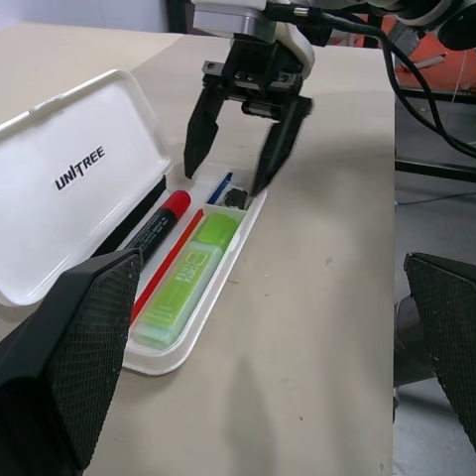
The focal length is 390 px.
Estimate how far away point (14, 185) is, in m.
0.236
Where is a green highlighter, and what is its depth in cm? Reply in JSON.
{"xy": [157, 329], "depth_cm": 21.8}
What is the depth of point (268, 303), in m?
0.254
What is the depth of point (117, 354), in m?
0.086
